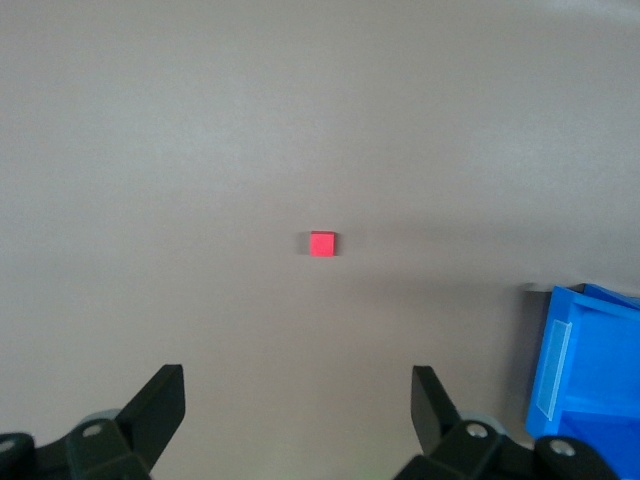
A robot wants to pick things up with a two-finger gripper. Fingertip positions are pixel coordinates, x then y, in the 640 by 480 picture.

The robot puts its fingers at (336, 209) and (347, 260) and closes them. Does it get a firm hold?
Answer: No

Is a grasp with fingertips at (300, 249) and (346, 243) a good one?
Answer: Yes

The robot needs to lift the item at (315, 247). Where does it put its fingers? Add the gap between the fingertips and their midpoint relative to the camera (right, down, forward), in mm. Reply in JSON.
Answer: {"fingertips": [[306, 242], [339, 242]], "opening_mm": 52, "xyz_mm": [0, -2, 609]}

